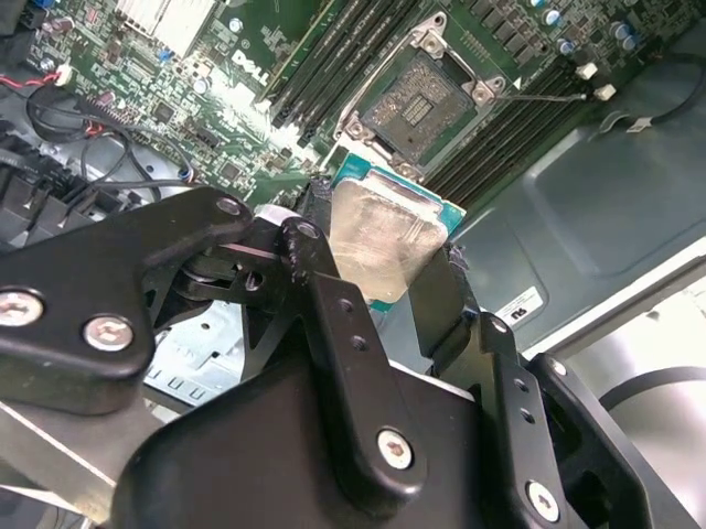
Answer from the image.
Operator: The surface at (196, 65) — depth?
A) 560mm B) 140mm C) 1120mm D) 280mm
Robot: D
Operator: Estimate depth: the surface at (248, 435).
A) 111mm B) 61mm
Robot: B
Operator: Between the surface at (302, 386) and the surface at (168, 359), which is nearer the lens?
A) the surface at (302, 386) B) the surface at (168, 359)
Robot: A
Operator: The surface at (629, 494) closer than the surface at (289, 164)?
A) Yes B) No
Robot: A
